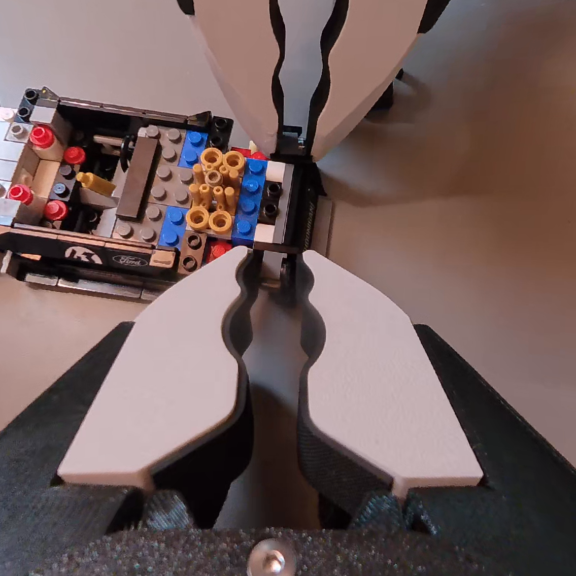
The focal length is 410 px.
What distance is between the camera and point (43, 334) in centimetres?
15.3

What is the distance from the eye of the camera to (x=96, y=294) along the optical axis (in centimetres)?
15.8

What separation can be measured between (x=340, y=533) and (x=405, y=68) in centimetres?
20.0

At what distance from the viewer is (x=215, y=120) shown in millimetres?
153

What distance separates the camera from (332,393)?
7.7 centimetres

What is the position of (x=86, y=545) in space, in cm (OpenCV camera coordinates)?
(-2.5, 3.2, 5.0)

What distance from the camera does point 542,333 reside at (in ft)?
0.516

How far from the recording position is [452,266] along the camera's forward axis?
0.540 feet

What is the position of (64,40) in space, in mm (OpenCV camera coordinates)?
(-108, -119, 193)

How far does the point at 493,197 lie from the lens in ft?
0.571

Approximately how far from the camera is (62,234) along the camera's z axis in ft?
0.442

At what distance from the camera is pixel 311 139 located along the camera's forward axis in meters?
0.142

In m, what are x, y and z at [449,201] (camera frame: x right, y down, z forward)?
(0.067, -0.036, 0.173)
